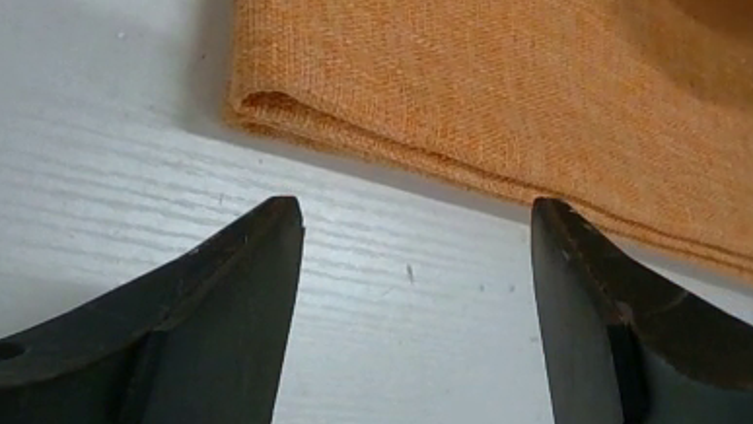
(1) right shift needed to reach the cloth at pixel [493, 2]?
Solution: Yes.
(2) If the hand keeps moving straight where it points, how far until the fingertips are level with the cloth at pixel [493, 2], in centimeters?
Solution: 13.2 centimeters.
